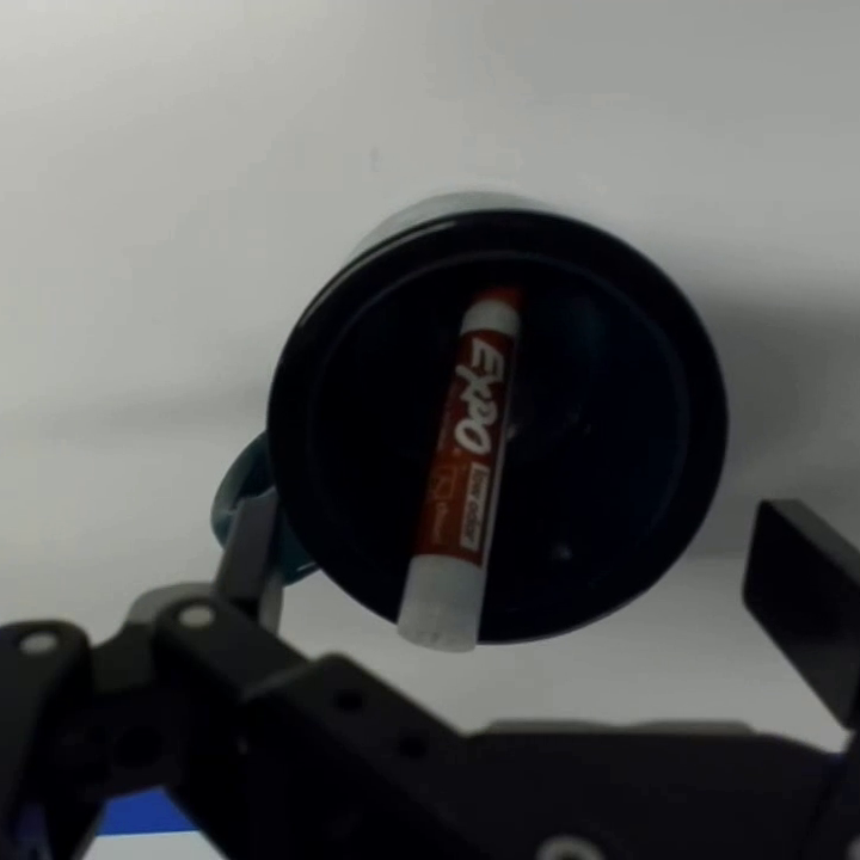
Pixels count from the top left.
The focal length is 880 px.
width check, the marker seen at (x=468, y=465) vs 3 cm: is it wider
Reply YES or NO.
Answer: NO
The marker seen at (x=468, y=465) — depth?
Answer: 0.207 m
